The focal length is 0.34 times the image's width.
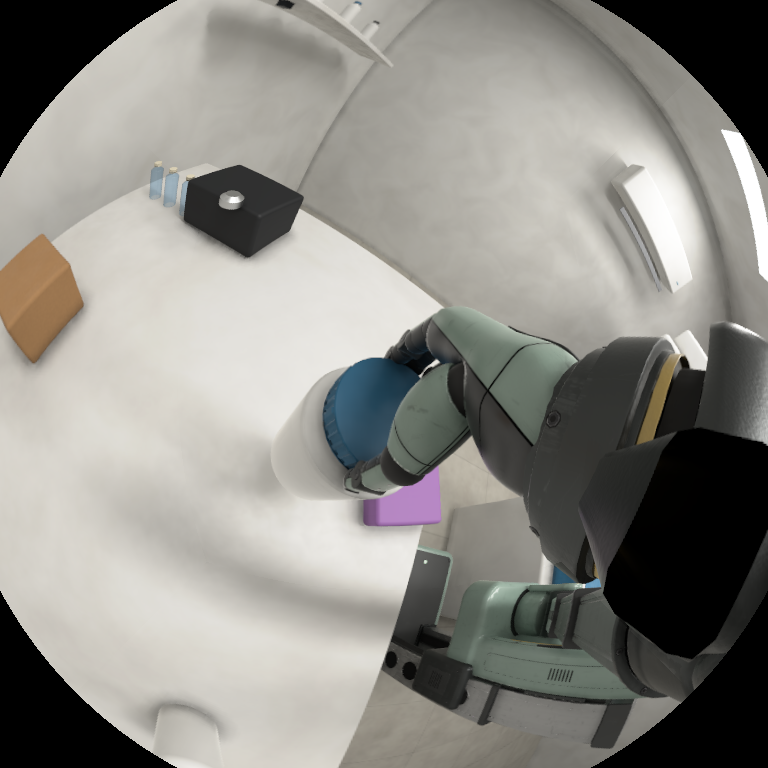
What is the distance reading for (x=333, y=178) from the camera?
1890 millimetres

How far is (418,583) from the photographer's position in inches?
37.10

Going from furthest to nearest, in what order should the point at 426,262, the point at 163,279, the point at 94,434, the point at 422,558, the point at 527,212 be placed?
1. the point at 426,262
2. the point at 527,212
3. the point at 422,558
4. the point at 163,279
5. the point at 94,434

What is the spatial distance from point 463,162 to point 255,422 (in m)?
2.35

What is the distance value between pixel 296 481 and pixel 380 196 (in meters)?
2.49

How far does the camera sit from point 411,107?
1247 mm

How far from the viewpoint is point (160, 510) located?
0.27m

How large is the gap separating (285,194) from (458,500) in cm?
185.0

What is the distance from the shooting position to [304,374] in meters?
0.53

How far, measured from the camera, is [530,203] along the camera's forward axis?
1.61 m

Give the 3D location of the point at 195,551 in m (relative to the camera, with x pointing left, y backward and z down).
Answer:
(0.297, -0.278, 0.264)

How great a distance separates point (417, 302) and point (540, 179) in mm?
1890

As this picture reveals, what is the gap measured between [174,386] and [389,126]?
2404 mm

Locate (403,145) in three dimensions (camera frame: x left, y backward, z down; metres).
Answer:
(-0.161, -1.540, -1.975)

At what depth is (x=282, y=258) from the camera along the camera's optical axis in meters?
0.64

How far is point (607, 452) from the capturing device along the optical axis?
0.03 meters

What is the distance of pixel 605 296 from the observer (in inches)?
75.85

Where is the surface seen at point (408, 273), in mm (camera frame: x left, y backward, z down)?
(-251, -2522, -1131)

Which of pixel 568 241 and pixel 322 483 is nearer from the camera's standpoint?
pixel 322 483

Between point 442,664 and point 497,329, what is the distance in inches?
30.43

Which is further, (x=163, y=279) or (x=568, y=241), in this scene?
(x=568, y=241)

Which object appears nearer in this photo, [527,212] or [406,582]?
[406,582]

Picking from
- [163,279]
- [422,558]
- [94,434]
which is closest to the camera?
[94,434]
